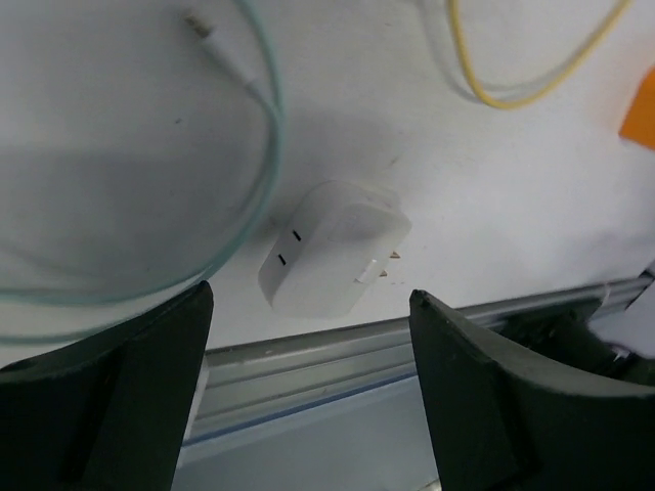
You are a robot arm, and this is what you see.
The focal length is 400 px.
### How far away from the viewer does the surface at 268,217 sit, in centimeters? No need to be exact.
It's roughly 16 cm from the lens.

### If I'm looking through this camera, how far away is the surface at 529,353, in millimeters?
Approximately 89 mm.

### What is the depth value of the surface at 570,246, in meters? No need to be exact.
It's 0.35 m away.

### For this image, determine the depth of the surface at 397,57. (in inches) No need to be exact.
About 6 in.

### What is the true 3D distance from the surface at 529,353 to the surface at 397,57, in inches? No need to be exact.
Roughly 4 in.

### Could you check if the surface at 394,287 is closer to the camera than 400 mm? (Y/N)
Y.

